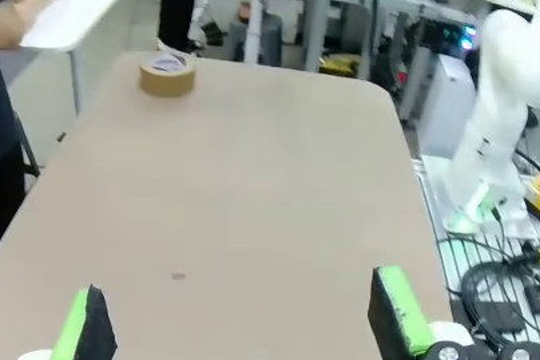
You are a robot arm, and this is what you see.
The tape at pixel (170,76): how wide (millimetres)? It's about 104 millimetres across.
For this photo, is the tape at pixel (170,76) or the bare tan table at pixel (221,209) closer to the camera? Should be the bare tan table.
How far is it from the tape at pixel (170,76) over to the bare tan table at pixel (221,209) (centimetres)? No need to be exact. Estimated: 31 centimetres.
